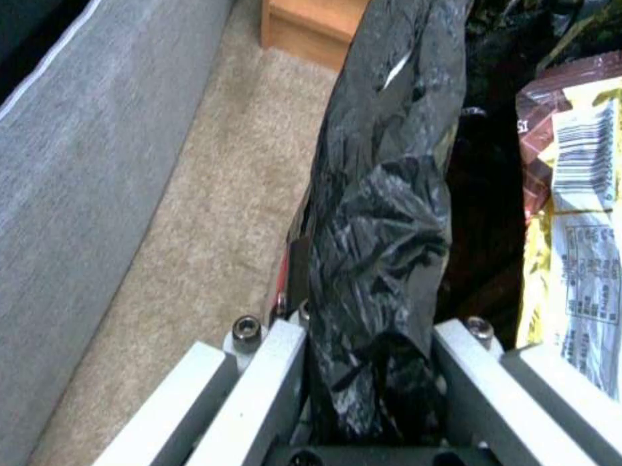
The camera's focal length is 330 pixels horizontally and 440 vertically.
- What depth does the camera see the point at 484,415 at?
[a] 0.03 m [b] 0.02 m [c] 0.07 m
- c
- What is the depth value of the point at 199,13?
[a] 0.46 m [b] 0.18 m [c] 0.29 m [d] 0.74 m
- a
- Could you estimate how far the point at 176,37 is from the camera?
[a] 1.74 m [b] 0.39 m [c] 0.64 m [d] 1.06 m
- b
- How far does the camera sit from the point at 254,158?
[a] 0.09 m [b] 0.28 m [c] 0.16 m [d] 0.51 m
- d
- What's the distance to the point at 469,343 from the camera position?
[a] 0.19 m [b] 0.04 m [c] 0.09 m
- c
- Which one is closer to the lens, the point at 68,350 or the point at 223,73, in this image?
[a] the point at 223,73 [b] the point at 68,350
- b
